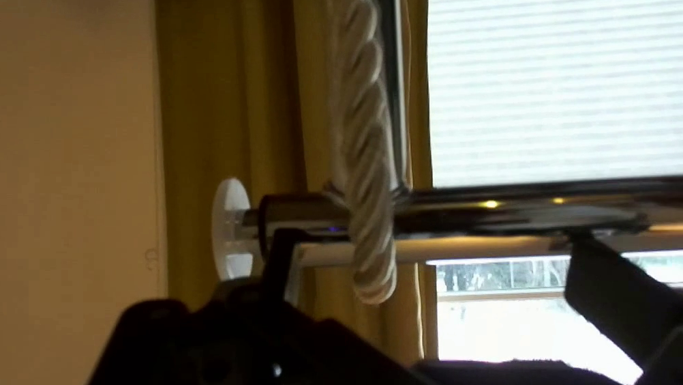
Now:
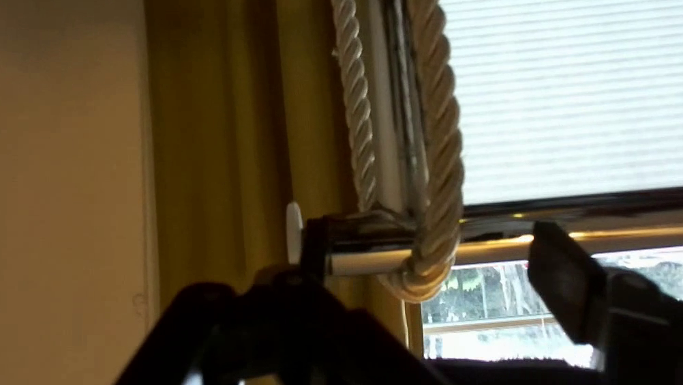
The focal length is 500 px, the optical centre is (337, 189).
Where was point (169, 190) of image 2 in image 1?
[177, 143]
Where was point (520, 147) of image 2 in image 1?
[552, 107]
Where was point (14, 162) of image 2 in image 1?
[25, 109]
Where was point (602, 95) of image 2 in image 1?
[649, 52]
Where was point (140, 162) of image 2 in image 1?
[150, 113]
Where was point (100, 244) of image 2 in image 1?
[111, 196]
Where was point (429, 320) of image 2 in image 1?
[444, 286]
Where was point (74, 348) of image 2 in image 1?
[86, 298]
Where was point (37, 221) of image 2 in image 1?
[49, 171]
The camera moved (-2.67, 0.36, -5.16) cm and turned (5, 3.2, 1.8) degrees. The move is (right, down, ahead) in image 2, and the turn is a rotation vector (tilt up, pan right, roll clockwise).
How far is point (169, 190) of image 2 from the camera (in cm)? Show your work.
Same point in image 1: (177, 143)
Lens distortion: small
Without the rotation = (177, 143) rotated by (-5, -3.2, -1.8) degrees = (146, 192)
Shift in x = 146 − 169 = -23 px
Pixels from centre = 146 − 337 = -191 px
Depth = (focal length × move right − pixels from centre × move ahead) / shift = (500 × (-2.67) − (-191) × (-5.16)) / (-23) = (-1335 − 985.56) / (-23) = -2320.56 / (-23) = 100.9 cm
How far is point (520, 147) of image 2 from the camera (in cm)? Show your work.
Same point in image 1: (552, 107)
Lens distortion: small
Without the rotation = (552, 107) rotated by (-5, -3.2, -1.8) degrees = (516, 147)
Shift in x = 516 − 520 = -4 px, too small to triangulate
Estimated depth ≈ 106.0 cm
